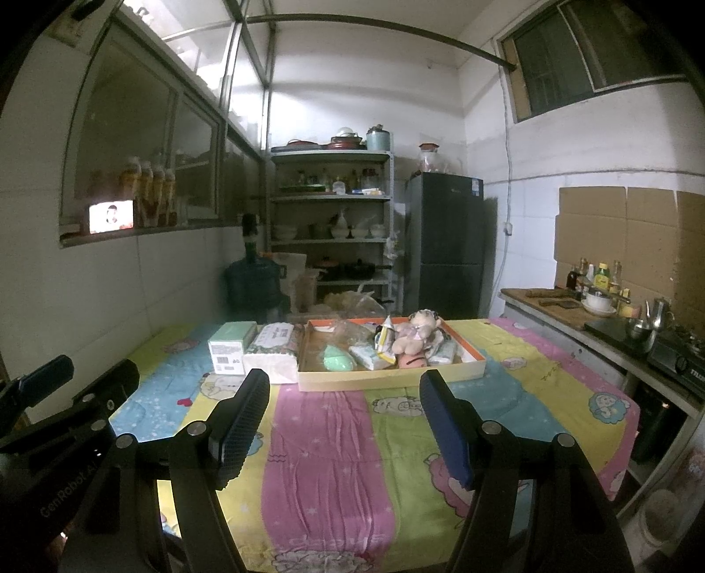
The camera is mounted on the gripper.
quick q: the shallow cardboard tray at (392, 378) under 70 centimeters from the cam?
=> yep
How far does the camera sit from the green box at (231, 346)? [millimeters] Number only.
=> 409
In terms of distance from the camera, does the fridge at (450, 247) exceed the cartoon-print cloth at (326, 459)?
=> yep
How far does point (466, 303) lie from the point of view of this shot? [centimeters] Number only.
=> 220.8
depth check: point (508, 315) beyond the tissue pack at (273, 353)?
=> yep
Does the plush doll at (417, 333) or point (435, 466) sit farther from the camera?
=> plush doll at (417, 333)
